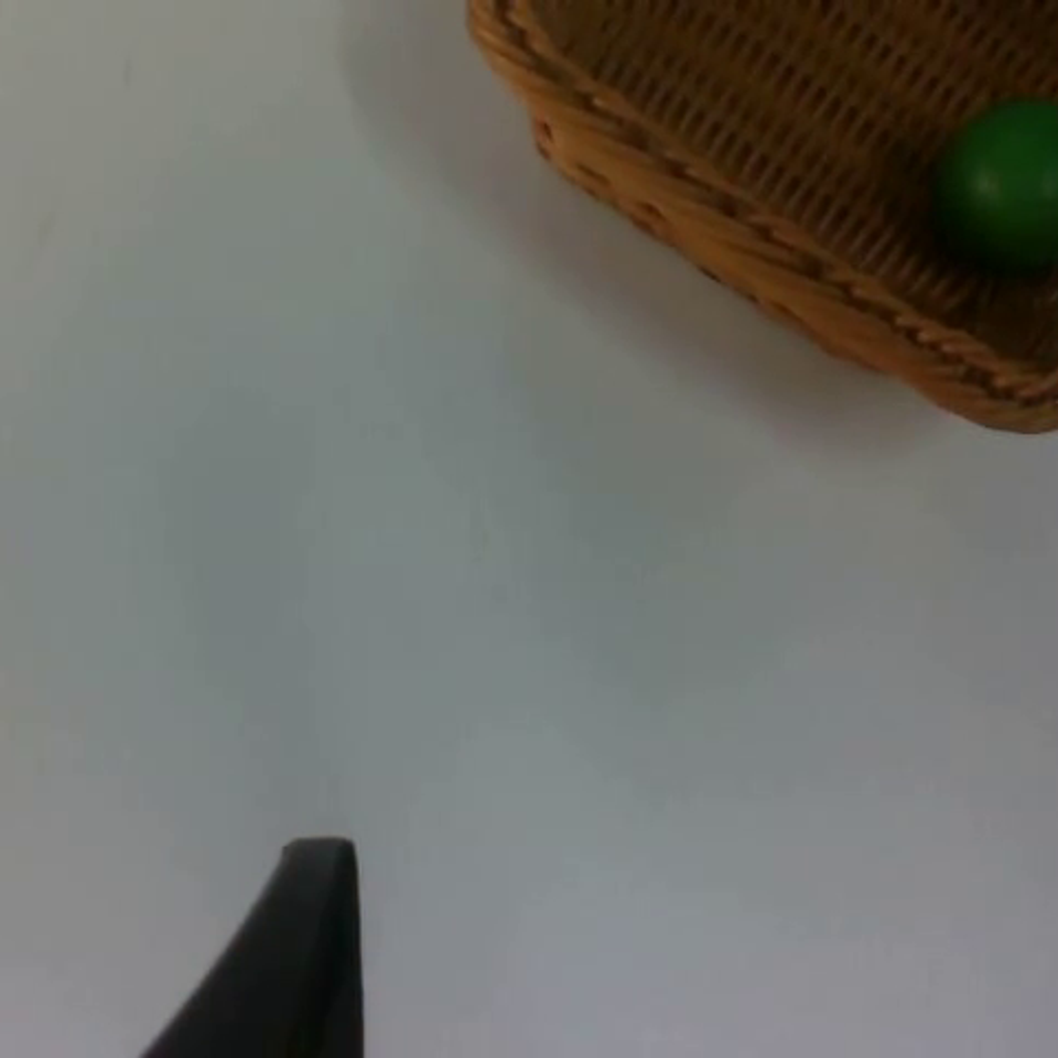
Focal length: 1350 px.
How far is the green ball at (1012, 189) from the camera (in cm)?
34.6
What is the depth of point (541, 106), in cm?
32.5
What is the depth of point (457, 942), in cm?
33.8
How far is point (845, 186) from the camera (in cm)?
38.1
